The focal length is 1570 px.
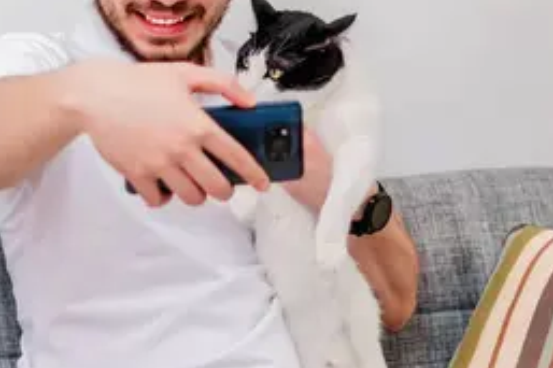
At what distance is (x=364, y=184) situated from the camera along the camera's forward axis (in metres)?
1.79

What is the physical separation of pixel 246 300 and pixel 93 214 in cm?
20

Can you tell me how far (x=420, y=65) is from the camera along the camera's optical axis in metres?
2.55

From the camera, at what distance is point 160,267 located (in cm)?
173

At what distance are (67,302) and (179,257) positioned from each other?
133 millimetres

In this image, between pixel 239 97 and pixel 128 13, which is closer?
pixel 239 97

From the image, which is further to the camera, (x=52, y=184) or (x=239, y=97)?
(x=52, y=184)

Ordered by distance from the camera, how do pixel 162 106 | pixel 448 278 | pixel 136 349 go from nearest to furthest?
pixel 162 106 < pixel 136 349 < pixel 448 278

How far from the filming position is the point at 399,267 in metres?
2.01

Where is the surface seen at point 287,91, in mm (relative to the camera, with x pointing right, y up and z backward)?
(13, 108, -1840)

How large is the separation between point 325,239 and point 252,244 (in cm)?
11

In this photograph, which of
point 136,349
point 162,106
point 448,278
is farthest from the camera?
point 448,278

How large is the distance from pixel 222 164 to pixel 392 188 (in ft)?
3.00

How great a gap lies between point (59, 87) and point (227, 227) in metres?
0.40

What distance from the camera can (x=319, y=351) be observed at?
1840 millimetres

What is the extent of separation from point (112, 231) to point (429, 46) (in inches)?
38.2

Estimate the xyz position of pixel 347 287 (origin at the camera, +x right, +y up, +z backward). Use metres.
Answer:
(0.09, -0.12, -1.90)

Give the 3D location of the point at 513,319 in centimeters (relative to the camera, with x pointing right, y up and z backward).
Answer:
(32, -18, -212)

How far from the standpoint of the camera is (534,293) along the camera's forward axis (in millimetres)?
2126

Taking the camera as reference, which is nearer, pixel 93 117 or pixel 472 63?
pixel 93 117

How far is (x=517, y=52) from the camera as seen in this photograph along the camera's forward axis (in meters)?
2.62

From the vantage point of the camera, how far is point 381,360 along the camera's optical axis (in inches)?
77.3

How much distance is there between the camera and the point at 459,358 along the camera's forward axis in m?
2.16
